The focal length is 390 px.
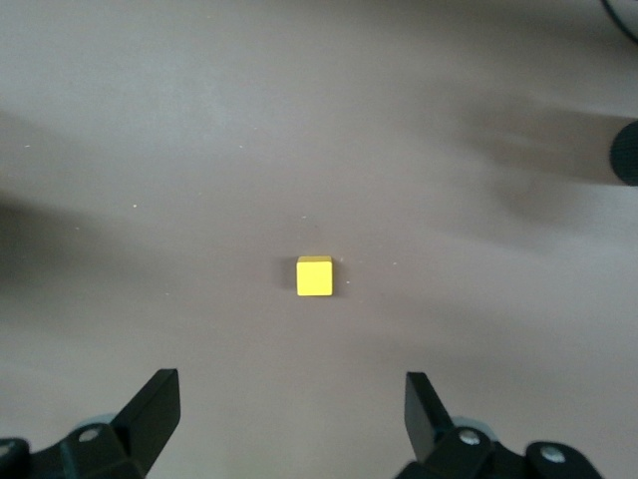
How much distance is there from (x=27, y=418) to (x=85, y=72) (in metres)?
0.59

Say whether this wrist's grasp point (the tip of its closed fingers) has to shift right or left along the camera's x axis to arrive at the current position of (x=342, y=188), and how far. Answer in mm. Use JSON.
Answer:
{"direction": "right", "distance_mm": 42}

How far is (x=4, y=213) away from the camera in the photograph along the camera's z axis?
61.6 centimetres

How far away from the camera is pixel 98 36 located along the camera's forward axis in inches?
22.53

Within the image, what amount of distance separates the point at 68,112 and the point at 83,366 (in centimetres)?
41.4

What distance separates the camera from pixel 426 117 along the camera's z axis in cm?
56.4

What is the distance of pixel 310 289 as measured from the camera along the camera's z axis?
0.56 metres

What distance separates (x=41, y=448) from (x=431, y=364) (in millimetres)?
687

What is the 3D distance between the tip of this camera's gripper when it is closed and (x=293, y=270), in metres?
0.44

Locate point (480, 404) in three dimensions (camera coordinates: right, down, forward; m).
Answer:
(0.257, 0.264, 0.618)

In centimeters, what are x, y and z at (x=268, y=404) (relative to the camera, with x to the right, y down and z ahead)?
(-8.8, 27.1, 63.7)

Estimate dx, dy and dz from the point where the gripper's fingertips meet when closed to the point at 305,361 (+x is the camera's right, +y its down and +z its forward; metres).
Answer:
(-0.015, 0.135, 0.460)

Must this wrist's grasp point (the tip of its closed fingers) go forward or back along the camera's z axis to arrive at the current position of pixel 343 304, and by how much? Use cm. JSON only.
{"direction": "forward", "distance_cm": 44.4}

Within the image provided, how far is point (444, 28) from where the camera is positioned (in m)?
0.55

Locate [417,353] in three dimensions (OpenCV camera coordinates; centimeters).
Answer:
(15.2, 17.9, 61.2)

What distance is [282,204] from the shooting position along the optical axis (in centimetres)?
59.2

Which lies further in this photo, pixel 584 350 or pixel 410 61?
pixel 584 350

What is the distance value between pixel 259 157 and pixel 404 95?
232 mm

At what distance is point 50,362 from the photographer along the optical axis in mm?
647

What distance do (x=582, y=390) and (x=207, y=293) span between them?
2.020 feet

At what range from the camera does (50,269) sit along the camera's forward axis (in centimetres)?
62.5

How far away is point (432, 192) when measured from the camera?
0.58 m

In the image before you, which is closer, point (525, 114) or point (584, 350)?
point (525, 114)

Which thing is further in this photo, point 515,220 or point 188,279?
point 188,279

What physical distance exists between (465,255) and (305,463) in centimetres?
43.4
